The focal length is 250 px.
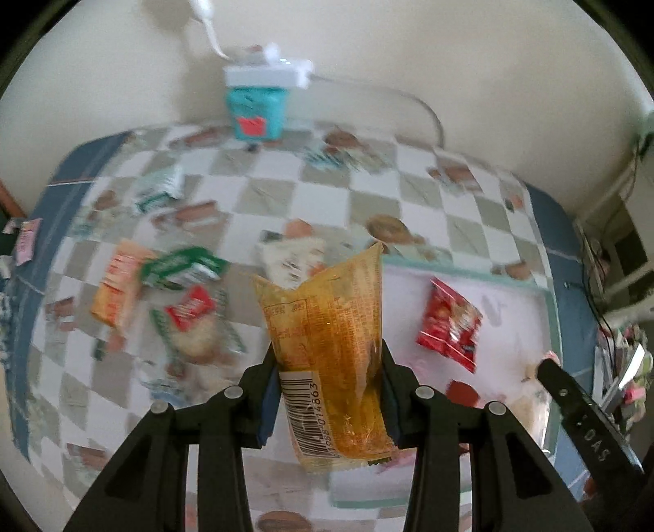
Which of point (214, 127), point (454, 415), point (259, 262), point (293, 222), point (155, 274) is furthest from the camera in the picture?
point (214, 127)

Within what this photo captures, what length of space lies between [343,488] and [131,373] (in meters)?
0.238

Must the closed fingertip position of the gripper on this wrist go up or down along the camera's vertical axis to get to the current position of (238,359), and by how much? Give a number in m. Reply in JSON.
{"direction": "down", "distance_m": 0.037}

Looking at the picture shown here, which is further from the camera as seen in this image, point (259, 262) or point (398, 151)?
point (398, 151)

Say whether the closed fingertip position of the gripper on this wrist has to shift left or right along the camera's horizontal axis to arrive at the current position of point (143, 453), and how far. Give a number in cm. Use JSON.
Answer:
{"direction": "left", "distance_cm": 5.5}

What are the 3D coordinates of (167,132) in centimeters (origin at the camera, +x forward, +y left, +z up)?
(33.2, 29.0, 27.2)

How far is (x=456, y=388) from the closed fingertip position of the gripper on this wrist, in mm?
141

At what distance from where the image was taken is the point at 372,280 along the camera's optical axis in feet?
0.332

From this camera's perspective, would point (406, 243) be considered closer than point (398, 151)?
Yes

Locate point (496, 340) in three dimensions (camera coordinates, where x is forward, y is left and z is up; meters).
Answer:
(0.241, -0.200, -0.069)

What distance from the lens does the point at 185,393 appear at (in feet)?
0.634

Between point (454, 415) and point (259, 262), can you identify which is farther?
point (259, 262)

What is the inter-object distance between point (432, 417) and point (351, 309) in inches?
1.98

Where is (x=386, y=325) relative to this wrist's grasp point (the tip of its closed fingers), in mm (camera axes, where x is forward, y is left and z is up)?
(105, -58, -8)

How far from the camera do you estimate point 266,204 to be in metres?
0.282

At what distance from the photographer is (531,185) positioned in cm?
38.6

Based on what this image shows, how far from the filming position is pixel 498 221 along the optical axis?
1.043 ft

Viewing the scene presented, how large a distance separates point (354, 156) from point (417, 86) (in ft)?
0.526

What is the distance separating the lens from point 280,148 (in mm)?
326

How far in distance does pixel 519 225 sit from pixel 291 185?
0.372 meters

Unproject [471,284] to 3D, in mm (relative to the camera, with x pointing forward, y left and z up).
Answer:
(258, -169, -3)

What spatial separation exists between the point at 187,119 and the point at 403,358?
1.708 ft

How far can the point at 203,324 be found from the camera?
0.200 m

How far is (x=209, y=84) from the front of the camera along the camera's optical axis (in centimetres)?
28.7

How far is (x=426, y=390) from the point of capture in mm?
78

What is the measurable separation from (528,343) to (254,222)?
376 mm

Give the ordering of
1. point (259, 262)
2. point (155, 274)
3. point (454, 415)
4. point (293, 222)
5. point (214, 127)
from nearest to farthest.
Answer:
1. point (454, 415)
2. point (155, 274)
3. point (259, 262)
4. point (293, 222)
5. point (214, 127)
